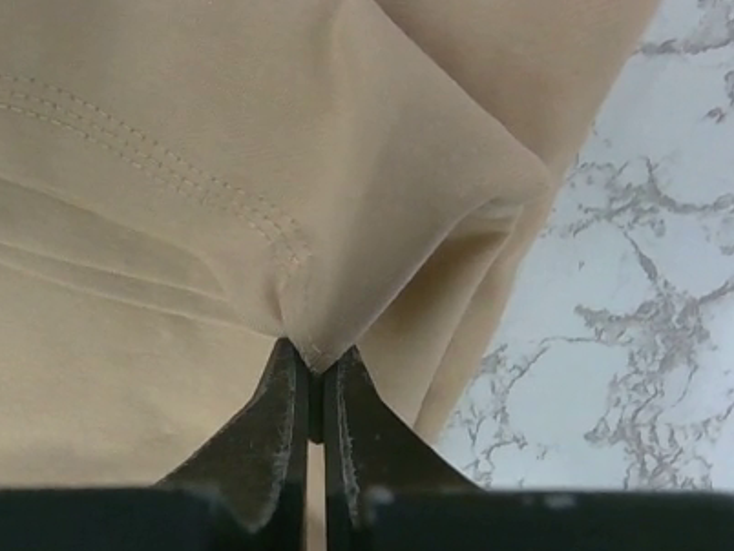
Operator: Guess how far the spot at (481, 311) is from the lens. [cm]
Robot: 17.0
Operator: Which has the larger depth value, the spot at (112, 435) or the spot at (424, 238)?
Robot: spot at (112, 435)
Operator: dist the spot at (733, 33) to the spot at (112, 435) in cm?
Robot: 17.4
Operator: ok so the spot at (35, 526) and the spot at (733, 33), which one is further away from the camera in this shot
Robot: spot at (733, 33)
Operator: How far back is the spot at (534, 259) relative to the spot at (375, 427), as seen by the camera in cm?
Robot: 7.9
